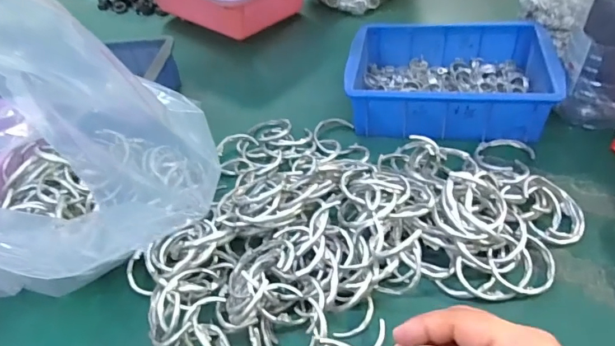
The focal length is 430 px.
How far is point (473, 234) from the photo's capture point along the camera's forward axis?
1.221 ft

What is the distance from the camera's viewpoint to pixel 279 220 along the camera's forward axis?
0.41 metres

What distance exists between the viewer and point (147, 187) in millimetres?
432

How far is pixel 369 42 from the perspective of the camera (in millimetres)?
623

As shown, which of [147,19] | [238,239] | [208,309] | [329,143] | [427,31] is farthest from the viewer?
[147,19]

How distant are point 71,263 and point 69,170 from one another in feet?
0.31

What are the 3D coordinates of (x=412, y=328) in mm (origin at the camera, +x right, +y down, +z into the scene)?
(59, 87, 240)

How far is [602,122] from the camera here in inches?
20.56

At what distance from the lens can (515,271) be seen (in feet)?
1.26

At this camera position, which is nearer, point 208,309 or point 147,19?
point 208,309

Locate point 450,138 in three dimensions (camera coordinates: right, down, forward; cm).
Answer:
(17.4, -4.2, 52.5)

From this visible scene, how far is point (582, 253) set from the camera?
39.9cm

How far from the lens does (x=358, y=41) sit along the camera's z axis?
590 millimetres

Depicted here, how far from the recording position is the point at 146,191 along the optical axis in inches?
17.01

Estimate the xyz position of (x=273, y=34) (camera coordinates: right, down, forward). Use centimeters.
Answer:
(-6.2, -25.2, 78.9)

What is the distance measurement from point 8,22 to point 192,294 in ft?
2.15

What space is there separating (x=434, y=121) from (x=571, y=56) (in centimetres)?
17.4

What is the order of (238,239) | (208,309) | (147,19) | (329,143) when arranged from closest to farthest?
(208,309)
(238,239)
(329,143)
(147,19)

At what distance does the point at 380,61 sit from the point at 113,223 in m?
0.43

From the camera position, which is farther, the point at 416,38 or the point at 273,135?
the point at 416,38

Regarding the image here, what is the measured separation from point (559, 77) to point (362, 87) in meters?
0.23

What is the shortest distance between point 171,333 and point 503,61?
0.54m
